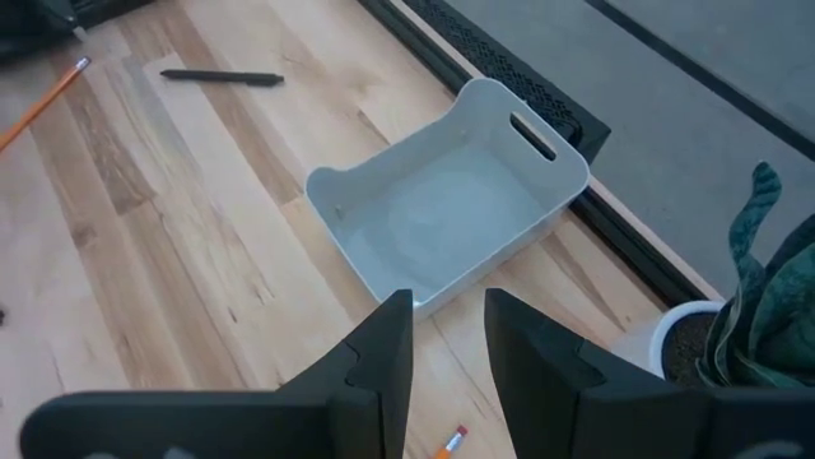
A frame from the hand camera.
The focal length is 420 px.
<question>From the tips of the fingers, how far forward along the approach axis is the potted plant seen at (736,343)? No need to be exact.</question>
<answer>9 cm</answer>
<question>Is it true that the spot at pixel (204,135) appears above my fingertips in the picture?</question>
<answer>yes</answer>
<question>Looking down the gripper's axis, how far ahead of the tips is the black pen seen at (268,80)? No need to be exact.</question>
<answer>40 cm</answer>
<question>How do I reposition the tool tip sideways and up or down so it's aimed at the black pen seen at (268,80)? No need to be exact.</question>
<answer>left 17 cm and up 5 cm</answer>
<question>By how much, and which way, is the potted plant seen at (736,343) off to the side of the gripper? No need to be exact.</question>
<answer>right 16 cm</answer>
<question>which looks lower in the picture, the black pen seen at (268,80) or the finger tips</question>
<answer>the finger tips</answer>
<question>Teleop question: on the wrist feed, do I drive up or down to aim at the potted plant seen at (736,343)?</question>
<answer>down</answer>
